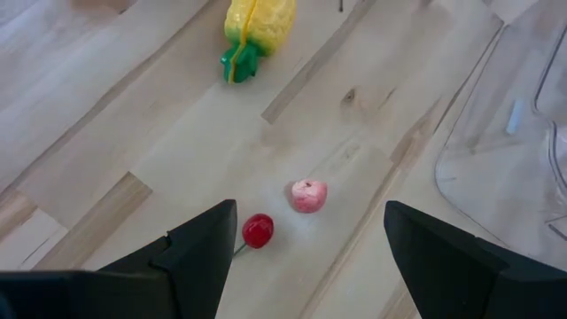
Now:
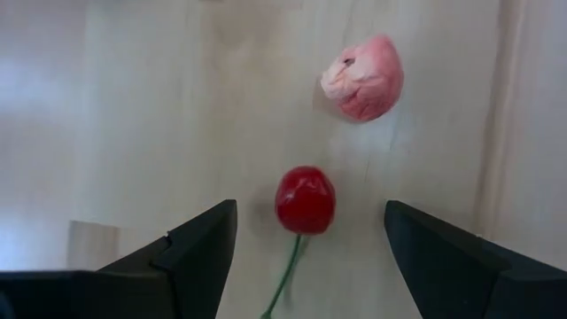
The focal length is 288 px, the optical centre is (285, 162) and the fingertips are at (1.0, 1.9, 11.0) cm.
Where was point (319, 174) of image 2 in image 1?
[271, 221]
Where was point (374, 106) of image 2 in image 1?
[307, 208]
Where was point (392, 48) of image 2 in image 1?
[326, 190]
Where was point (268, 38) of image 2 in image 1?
[281, 152]
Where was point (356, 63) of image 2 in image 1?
[311, 187]
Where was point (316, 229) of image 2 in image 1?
[257, 244]
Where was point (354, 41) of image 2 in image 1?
[314, 176]
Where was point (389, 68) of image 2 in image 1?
[320, 197]
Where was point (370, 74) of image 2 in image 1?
[313, 195]
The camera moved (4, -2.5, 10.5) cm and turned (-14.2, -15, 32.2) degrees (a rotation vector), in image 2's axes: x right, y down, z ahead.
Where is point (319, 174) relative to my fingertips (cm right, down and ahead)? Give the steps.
Match in image 1: (271, 221)
Lens distortion: too large to triangulate
Depth ≈ 10.1 cm
Right of the camera = (x - centre x) · depth / focal length = (319 - 285) · 10.1 / 288 = 1.2 cm
Down from the camera = (y - centre y) · depth / focal length = (174 - 162) · 10.1 / 288 = 0.4 cm
Offset = (right, down, depth) - fingertips = (1.2, 0.4, 10.1) - (1.0, 1.9, 11.0) = (0.2, -1.5, -0.9) cm
Is that point where the fingertips would close? maybe
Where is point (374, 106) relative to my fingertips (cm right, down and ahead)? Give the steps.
Match in image 1: (307, 208)
Lens distortion: small
With the camera's turn undone = (307, 208) rotated by (14.2, 15, -32.2) degrees = (385, 98)
Shift in x = 385 - 374 = 11 px
Pixels from centre = 385 - 285 = 100 px
Depth = (focal length · move right - pixels from centre · move ahead) / shift = (288 · 4 - 100 · 10.5) / 11 = (1152 - 1050) / 11 = 102 / 11 = 9.3 cm
Right of the camera = (x - centre x) · depth / focal length = (374 - 285) · 9.3 / 288 = 2.9 cm
Down from the camera = (y - centre y) · depth / focal length = (106 - 162) · 9.3 / 288 = -1.8 cm
Offset = (right, down, depth) - fingertips = (2.9, -1.8, 9.3) - (1.0, 1.9, 11.0) = (1.9, -3.7, -1.7) cm
Is that point where the fingertips would close? no
